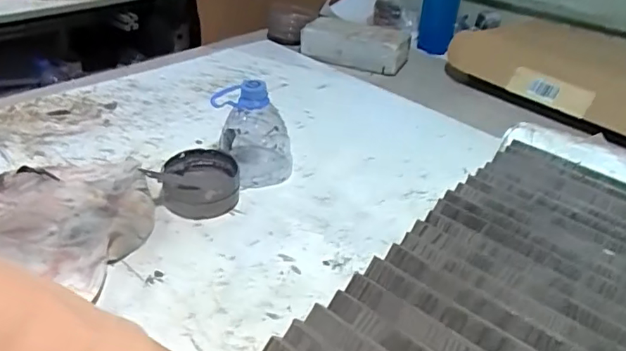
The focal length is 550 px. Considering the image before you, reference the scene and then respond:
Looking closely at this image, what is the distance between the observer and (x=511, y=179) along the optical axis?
0.55 metres

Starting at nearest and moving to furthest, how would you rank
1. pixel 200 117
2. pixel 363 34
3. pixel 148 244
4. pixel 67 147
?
pixel 148 244, pixel 67 147, pixel 200 117, pixel 363 34

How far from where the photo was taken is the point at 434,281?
0.42 metres

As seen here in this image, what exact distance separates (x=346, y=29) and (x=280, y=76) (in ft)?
0.53

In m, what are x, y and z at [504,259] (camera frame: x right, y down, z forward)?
(0.154, 0.068, 0.442)

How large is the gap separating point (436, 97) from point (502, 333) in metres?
0.73

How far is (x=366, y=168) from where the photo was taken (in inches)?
30.51

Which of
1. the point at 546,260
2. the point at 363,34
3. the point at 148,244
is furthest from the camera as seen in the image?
the point at 363,34

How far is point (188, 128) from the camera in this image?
85.4cm

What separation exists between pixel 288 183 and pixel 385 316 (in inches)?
14.48

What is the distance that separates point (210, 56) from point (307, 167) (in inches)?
18.34

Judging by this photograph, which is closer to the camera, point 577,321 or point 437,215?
point 577,321

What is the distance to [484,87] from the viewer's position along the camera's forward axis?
1.01 metres

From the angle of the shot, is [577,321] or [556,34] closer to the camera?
[577,321]

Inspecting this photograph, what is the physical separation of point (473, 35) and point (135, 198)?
74.4 centimetres

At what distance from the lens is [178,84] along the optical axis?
38.80 inches

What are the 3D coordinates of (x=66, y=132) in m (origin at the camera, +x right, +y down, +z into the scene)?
(-0.372, -0.065, 0.828)

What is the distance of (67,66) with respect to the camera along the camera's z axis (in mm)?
1901

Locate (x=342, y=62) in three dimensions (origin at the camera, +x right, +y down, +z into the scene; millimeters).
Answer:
(60, -231, 1123)

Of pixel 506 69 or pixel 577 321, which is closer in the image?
pixel 577 321

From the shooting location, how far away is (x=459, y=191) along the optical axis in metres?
0.51

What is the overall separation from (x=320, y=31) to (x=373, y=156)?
42.8 cm

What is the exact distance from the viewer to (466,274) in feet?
1.39
